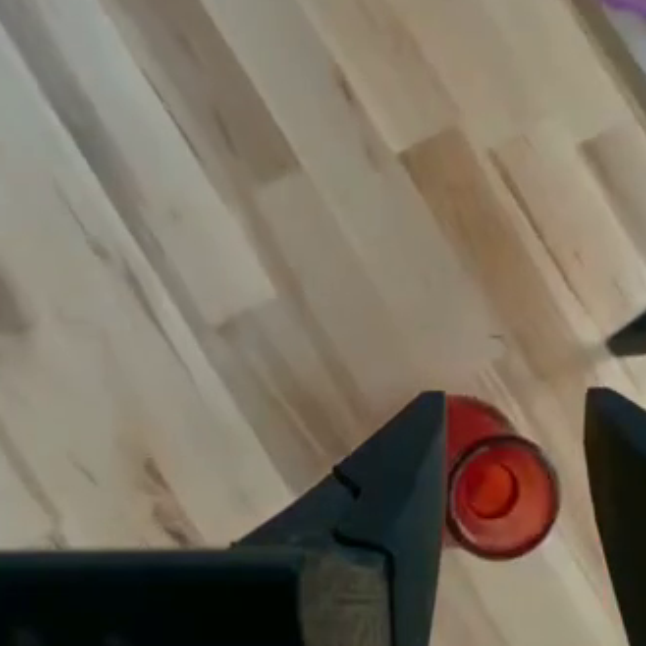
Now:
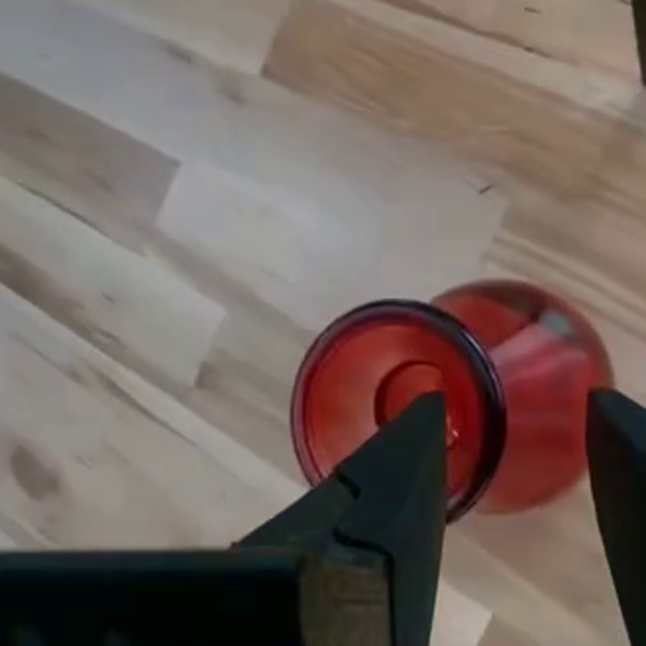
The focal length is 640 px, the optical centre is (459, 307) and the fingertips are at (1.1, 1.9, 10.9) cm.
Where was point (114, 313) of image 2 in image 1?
[173, 229]
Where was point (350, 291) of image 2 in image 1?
[375, 337]
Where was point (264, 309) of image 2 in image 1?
[305, 309]
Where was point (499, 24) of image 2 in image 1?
[557, 249]
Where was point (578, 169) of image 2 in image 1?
[550, 362]
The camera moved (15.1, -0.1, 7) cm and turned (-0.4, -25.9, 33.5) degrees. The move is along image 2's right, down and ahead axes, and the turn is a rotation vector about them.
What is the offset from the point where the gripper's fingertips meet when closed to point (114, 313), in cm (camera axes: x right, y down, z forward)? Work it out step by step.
Same point in image 1: (173, 229)
Lens distortion: small
Corrected for the turn = (173, 229) rotated by (0.4, 25.9, -33.5) degrees = (467, 309)
Shift in x = 467 - 114 = 353 px
Pixels from centre = 467 - 459 = 8 px
Depth = (focal length * move right - pixels from centre * move ahead) / shift = (640 * 15.1 - 8 * 7) / 353 = (9664 - 56) / 353 = 9608 / 353 = 27.2 cm
Right of the camera = (x - centre x) * depth / focal length = (114 - 459) * 27.2 / 640 = -14.7 cm
Down from the camera = (y - centre y) * depth / focal length = (313 - 307) * 27.2 / 640 = 0.3 cm
From the fingertips = (right, down, depth) - fingertips = (-14.7, 0.3, 27.2) - (1.1, 1.9, 10.9) = (-15.8, -1.6, 16.3) cm
Is that point where the fingertips would close? no
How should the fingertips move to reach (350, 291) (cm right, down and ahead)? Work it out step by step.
Same point in image 1: (375, 337)
Lens distortion: small
Corrected for the turn = (375, 337) rotated by (0.4, 25.9, -33.5) degrees = (687, 291)
Shift in x = 687 - 350 = 337 px
Pixels from centre = 687 - 459 = 228 px
Depth = (focal length * move right - pixels from centre * move ahead) / shift = (640 * 15.1 - 228 * 7) / 337 = (9664 - 1596) / 337 = 8068 / 337 = 23.9 cm
Right of the camera = (x - centre x) * depth / focal length = (350 - 459) * 23.9 / 640 = -4.1 cm
Down from the camera = (y - centre y) * depth / focal length = (291 - 307) * 23.9 / 640 = -0.6 cm
From the fingertips = (right, down, depth) - fingertips = (-4.1, -0.6, 23.9) - (1.1, 1.9, 10.9) = (-5.2, -2.5, 13.0) cm
Is that point where the fingertips would close? no
